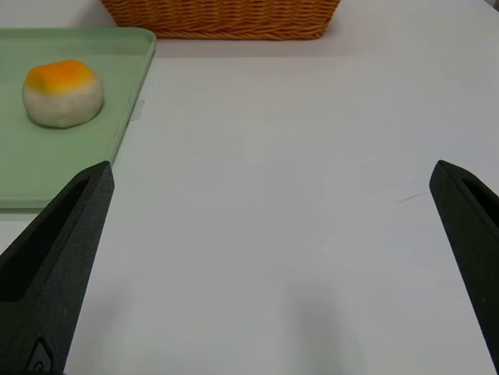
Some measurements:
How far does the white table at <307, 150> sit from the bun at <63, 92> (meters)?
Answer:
0.188
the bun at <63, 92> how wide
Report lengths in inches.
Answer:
2.4
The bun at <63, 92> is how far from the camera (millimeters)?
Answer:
311
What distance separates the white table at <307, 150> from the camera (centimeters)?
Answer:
31.0
